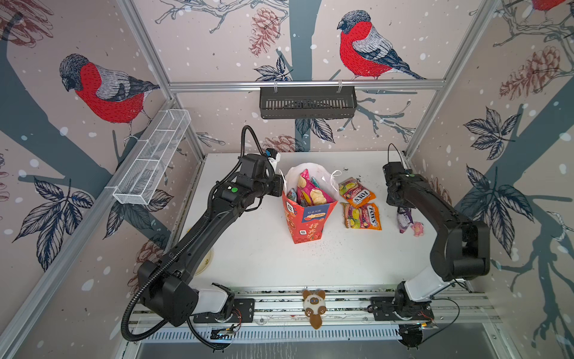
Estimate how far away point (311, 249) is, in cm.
88.8
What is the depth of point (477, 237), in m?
0.460
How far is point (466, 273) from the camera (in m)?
0.464
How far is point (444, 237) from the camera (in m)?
0.462
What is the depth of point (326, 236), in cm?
92.7
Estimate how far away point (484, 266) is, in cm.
46.1
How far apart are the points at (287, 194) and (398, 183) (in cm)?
46.0
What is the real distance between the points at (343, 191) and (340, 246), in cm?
25.1
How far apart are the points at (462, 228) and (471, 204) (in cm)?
43.7
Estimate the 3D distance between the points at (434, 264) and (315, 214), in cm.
36.3
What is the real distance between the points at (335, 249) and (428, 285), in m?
0.375
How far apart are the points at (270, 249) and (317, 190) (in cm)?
32.7
